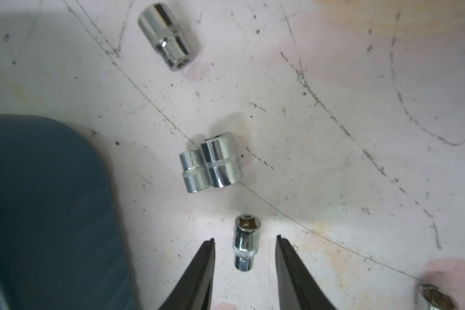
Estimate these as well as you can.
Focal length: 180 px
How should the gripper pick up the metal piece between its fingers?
Close the fingers evenly on its sides and grip firmly, as the smooth metal could slip.
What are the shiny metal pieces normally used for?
Turning nuts and bolts
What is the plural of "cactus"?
Cacti or cactuses
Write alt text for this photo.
Shiny metal sockets lie scattered on a scratched, pale surface as dark gripper fingers reach toward one.
